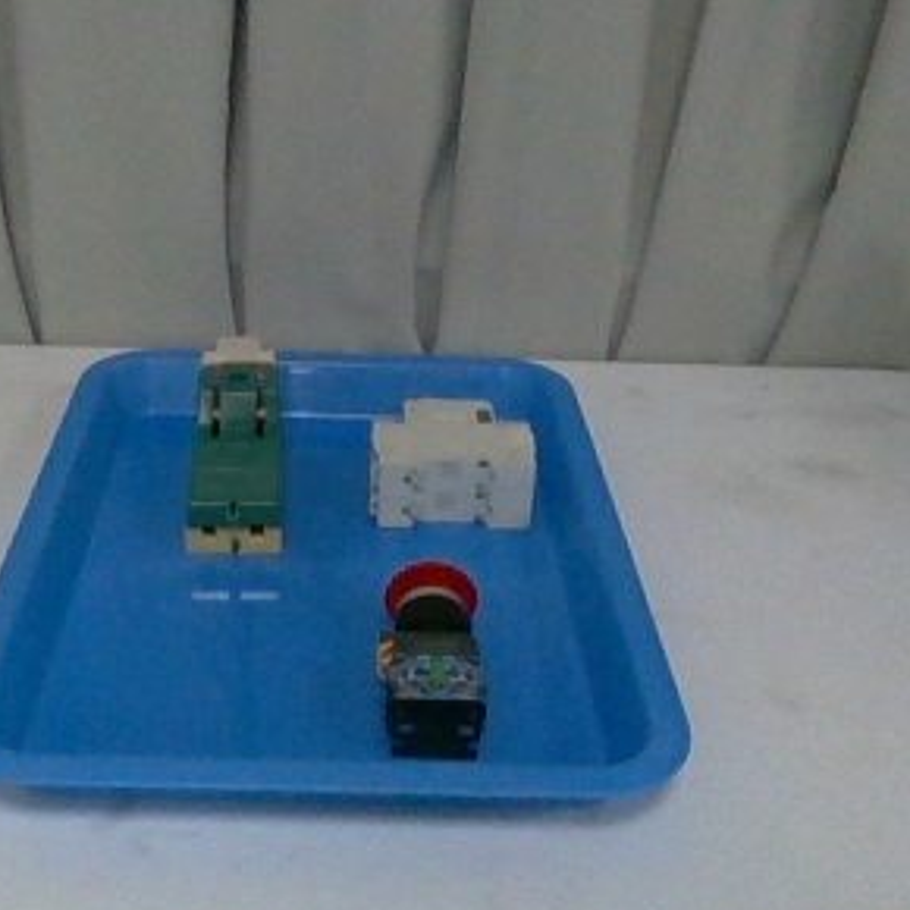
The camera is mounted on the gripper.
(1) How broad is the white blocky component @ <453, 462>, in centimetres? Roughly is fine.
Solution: About 7 centimetres.
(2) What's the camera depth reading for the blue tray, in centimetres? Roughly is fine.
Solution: About 51 centimetres.
